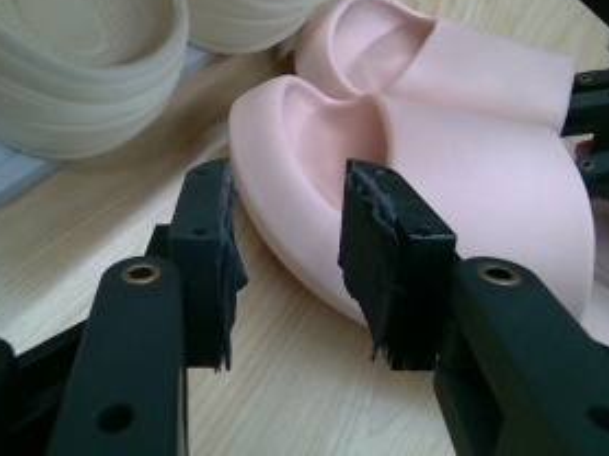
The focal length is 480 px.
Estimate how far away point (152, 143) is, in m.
0.22
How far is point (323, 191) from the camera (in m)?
0.20
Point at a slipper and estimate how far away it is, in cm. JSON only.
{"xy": [375, 47], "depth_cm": 25.9}
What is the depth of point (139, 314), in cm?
6.5
